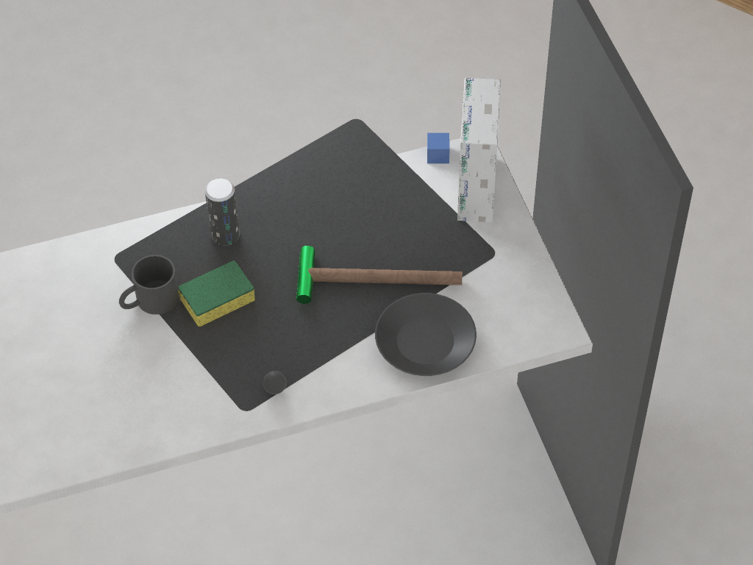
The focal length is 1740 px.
How far into the scene is the ball at (274, 382), counting from the camera, in meters? Answer: 2.94 metres.
How far from the camera would you say the plate at (425, 334) is, in meters? Answer: 3.04 metres.
Tell me how far into the scene the block at (437, 147) sits, measured from the camera. Report lengths in meters. Answer: 3.25 metres.
quick q: the box at (478, 149) under 1 metre from the cam? Yes or no? Answer: No.
How far back from the lens is point (226, 220), in meters? Answer: 3.11 metres.
How long would a straight line from the plate at (425, 334) to the box at (478, 149) be, in meters? Answer: 0.34 metres.
Check whether point (440, 332) lies at a greater depth than point (491, 5). Yes or no? Answer: No.
